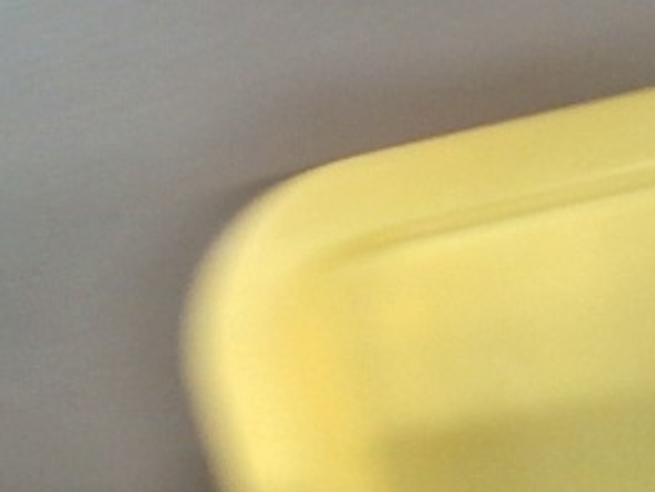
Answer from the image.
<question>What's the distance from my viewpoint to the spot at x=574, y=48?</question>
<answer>199 mm</answer>
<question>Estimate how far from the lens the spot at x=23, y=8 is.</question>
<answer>203 mm</answer>
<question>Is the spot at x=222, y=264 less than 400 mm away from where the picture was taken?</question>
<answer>Yes</answer>
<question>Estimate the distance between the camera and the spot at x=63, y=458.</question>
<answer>224 mm</answer>
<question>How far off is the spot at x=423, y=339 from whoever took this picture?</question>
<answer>210 mm</answer>
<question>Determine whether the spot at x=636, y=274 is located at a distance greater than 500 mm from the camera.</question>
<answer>No</answer>
